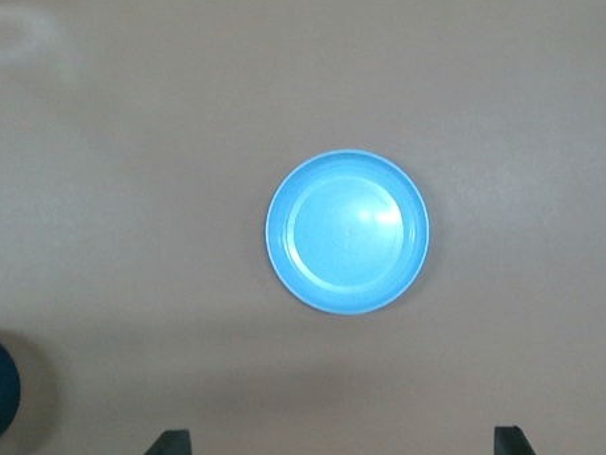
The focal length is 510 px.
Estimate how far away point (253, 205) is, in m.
0.644
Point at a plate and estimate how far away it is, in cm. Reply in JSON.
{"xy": [346, 221], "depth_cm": 63.2}
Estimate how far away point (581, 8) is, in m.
0.627
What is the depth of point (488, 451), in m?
0.640
